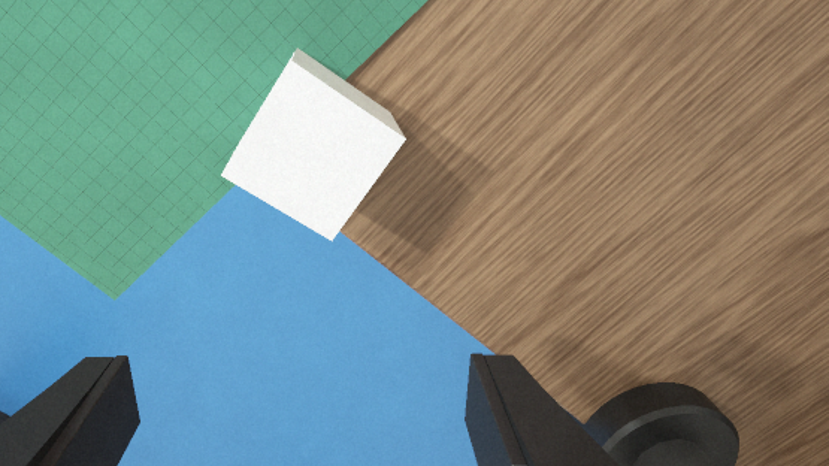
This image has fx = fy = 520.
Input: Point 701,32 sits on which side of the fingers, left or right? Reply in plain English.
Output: Horizontally, point 701,32 is offset from the gripper to the right.
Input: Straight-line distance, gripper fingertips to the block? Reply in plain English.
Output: The separation between the fingertips and the block measures 0.111 metres.
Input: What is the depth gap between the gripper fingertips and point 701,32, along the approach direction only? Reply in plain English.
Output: The forward offset of point 701,32 from the gripper's fingertips along the gripper's pointing direction is 0.168 metres.
